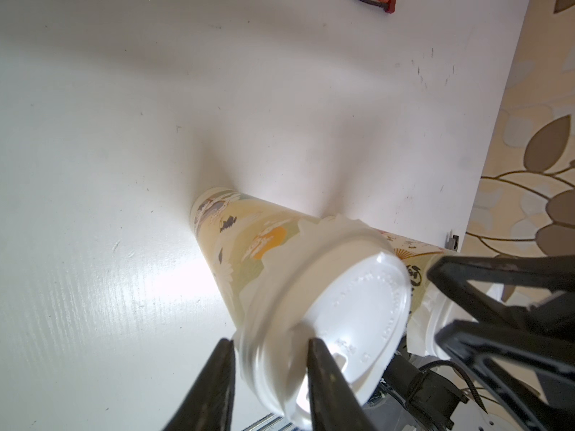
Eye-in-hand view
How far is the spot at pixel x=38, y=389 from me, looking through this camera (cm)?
19.0
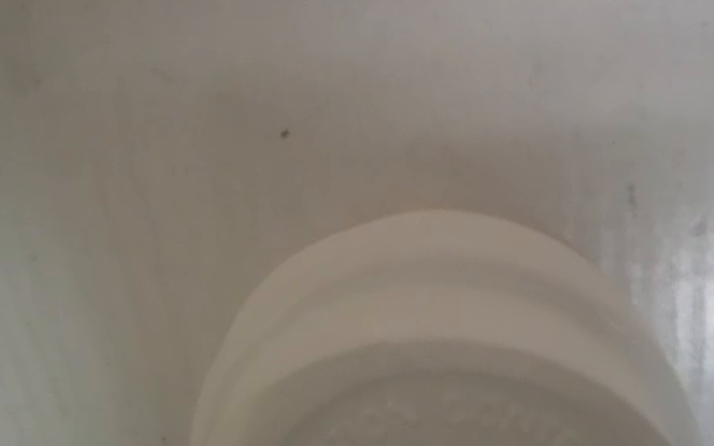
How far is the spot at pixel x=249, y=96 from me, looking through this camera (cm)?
9.2
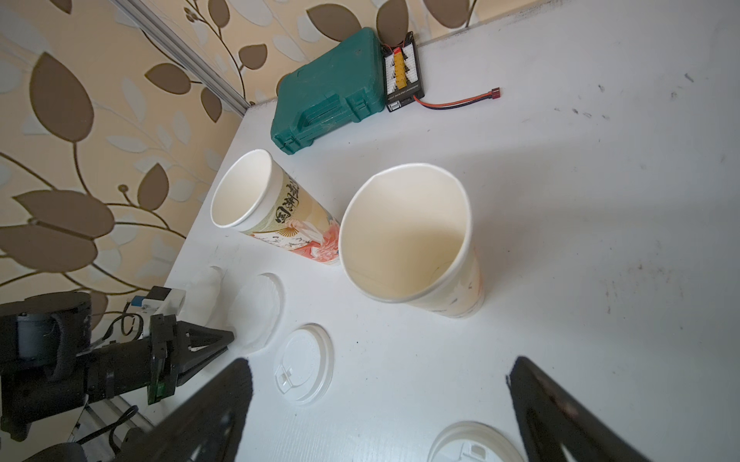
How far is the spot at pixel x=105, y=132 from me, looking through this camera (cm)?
57.4
